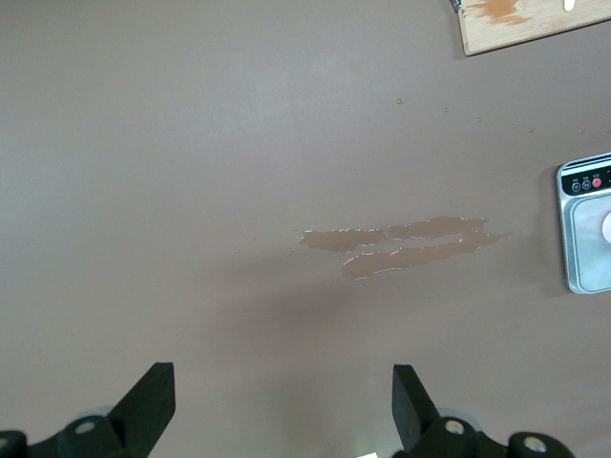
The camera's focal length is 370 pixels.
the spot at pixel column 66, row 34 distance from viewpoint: 20.1 inches
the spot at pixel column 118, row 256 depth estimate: 22.6 inches
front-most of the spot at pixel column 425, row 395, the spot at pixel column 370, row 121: the spot at pixel column 425, row 395
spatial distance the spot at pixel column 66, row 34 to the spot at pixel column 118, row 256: 12.7 inches
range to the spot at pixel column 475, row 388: 24.2 inches
